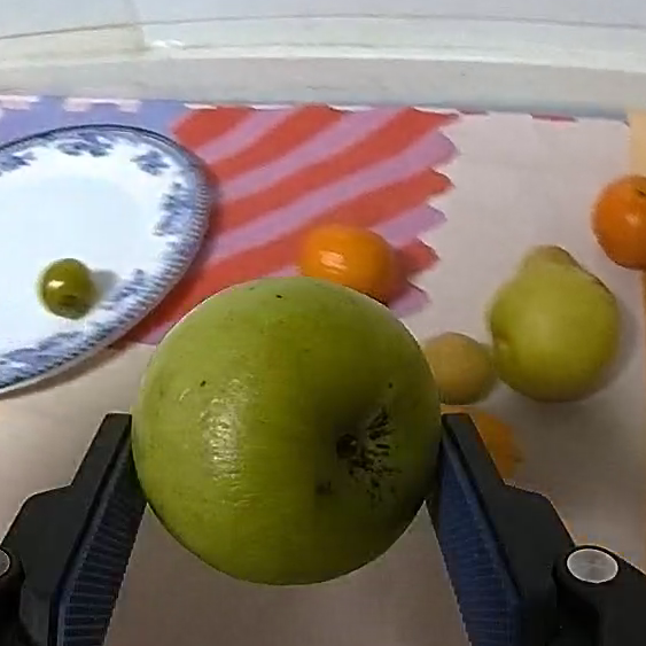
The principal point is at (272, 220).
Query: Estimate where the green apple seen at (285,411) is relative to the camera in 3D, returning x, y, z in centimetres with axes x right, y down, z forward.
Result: (0.0, 2.3, 9.1)
